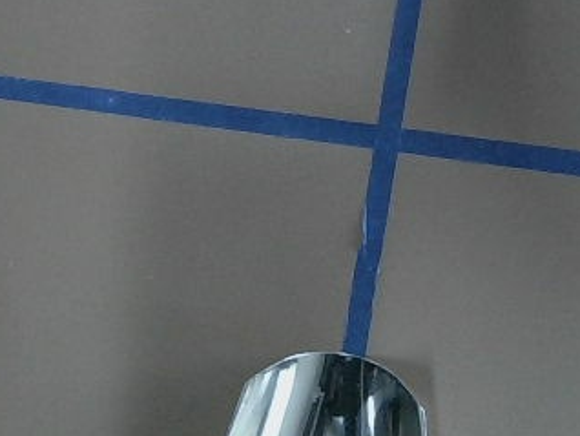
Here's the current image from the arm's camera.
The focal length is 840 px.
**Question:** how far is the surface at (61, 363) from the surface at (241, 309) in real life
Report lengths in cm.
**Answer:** Somewhere around 8.3 cm.

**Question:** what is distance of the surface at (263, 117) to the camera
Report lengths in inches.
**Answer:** Looks like 14.0 in.

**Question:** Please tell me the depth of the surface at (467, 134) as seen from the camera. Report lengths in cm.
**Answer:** About 34.0 cm.

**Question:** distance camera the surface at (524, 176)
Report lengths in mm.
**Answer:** 335 mm.

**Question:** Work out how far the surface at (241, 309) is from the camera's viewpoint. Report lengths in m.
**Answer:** It's about 0.353 m away.

